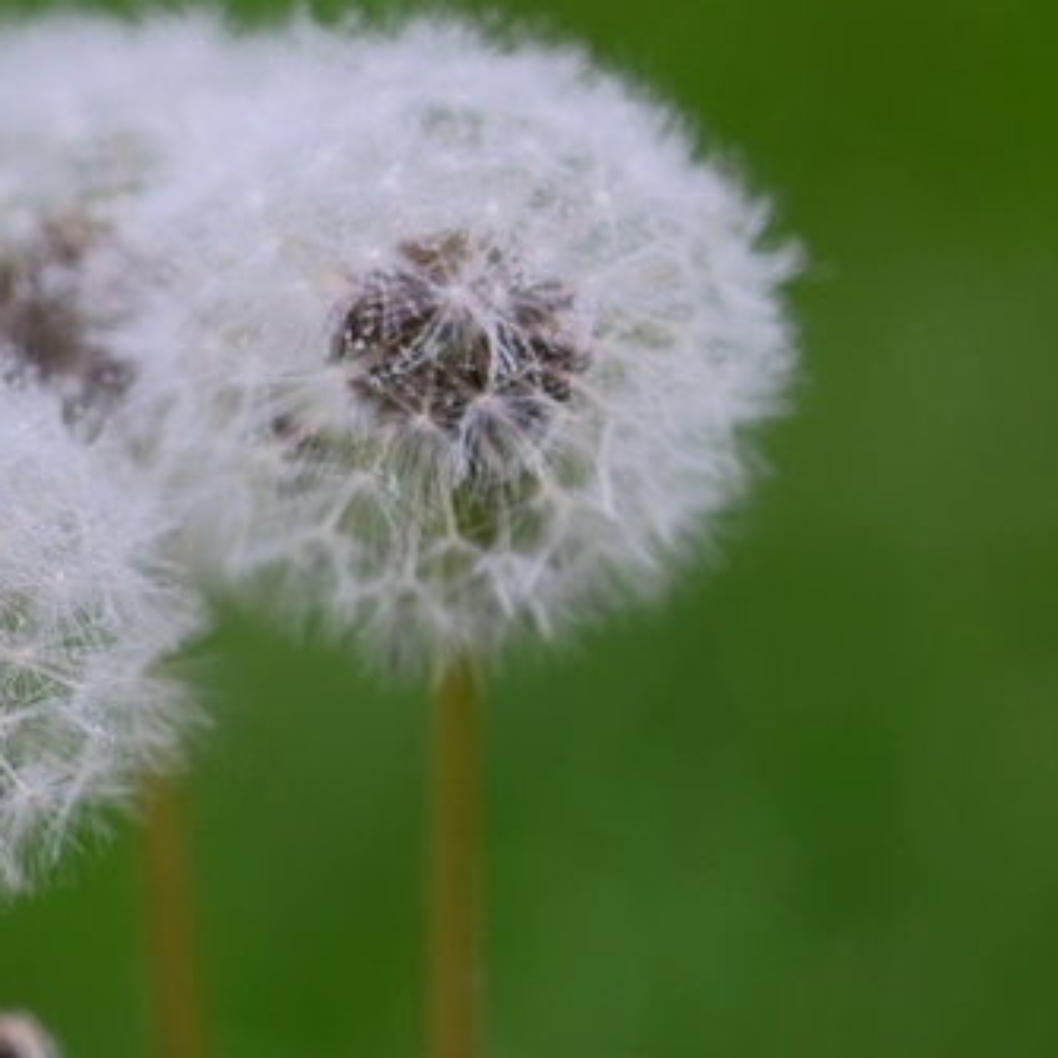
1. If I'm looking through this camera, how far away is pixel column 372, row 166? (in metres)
0.330 metres.
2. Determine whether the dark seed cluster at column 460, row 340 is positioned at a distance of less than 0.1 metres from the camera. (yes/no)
No.
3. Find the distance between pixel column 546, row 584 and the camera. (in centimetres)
32.6 centimetres.
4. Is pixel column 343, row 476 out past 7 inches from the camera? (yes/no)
Yes.
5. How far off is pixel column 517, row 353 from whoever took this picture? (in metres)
0.322 metres.
